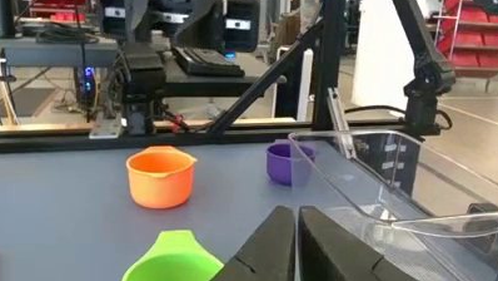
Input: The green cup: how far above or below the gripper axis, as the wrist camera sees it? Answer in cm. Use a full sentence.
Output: For the arm to point straight at the green cup, its up/down shift in the gripper's own frame is 15.2 cm down.
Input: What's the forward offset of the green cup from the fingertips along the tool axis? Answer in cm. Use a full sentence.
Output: The forward offset of the green cup from the gripper's fingertips along the tool axis is 18.9 cm.
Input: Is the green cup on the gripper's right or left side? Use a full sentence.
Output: Aligning the TCP with the green cup requires a shift to the left.
